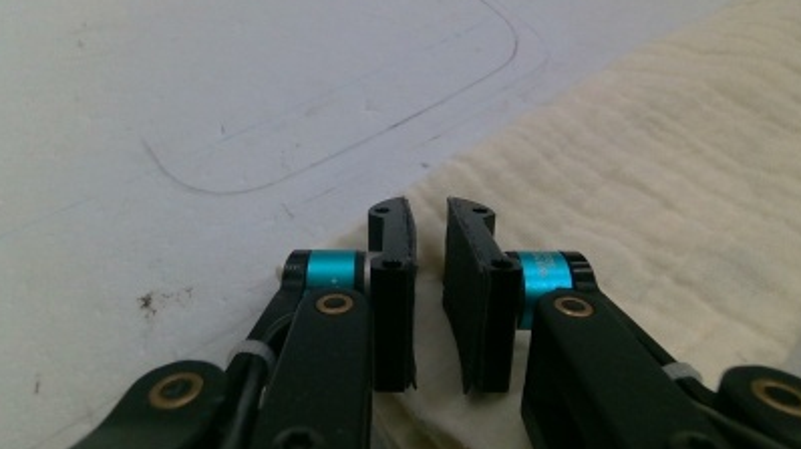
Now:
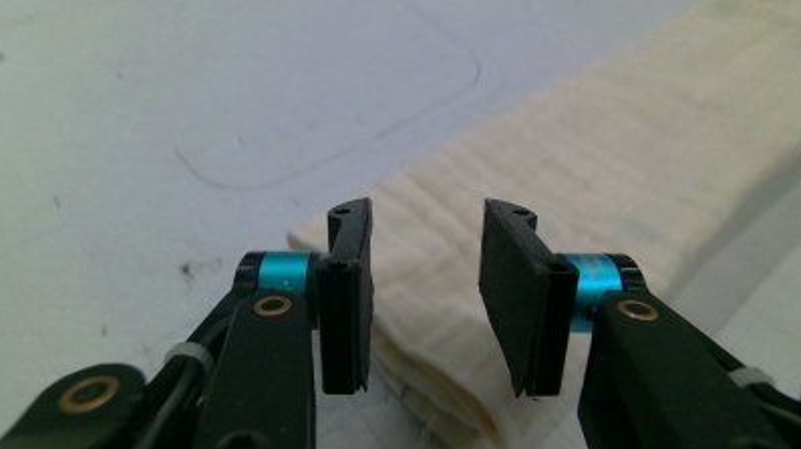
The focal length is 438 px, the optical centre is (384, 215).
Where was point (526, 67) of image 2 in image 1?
[573, 41]
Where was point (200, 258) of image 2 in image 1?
[165, 287]
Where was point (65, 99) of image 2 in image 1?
[12, 73]
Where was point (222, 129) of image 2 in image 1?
[201, 115]
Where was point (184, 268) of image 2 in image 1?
[144, 300]
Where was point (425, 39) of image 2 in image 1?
[451, 3]
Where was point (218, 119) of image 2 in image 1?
[197, 102]
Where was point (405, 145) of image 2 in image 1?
[426, 140]
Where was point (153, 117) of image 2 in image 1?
[119, 98]
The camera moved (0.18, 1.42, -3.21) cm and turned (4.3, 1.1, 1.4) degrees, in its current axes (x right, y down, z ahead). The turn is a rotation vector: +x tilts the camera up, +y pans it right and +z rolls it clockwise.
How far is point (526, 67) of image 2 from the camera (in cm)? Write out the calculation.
Match in image 1: (573, 41)
Lens distortion: small
With the camera's turn undone = (573, 41) rotated by (-4.3, -1.1, -1.4) degrees = (555, 75)
Disparity in x = 555 - 526 = 29 px
Pixels from centre = 555 - 384 = 171 px
Depth = (focal length * move right - pixels from centre * move ahead) / disparity = (438 * 0.18 - 171 * (-3.21)) / 29 = (78.84 - (-548.91)) / 29 = 627.75 / 29 = 21.6 cm
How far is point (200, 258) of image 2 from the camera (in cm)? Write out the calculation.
Match in image 1: (165, 287)
Lens distortion: small
With the camera's turn undone = (165, 287) rotated by (-4.3, -1.1, -1.4) degrees = (153, 328)
Disparity in y = 328 - 258 = 70 px
Pixels from centre = 328 - 215 = 113 px
Depth = (focal length * move down - pixels from centre * move ahead) / disparity = (438 * 1.42 - 113 * (-3.21)) / 70 = (621.96 - (-362.73)) / 70 = 984.69 / 70 = 14.1 cm
